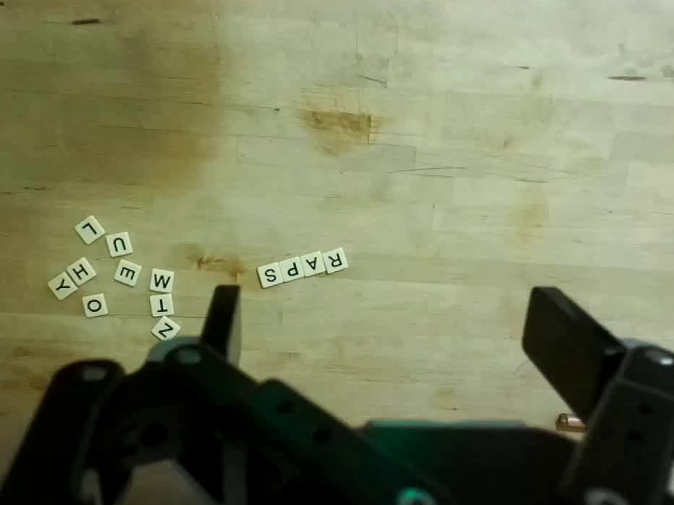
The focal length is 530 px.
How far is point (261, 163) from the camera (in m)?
0.440
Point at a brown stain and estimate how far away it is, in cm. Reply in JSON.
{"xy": [339, 129], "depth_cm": 43.7}
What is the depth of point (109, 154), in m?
0.438
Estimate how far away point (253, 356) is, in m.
0.467
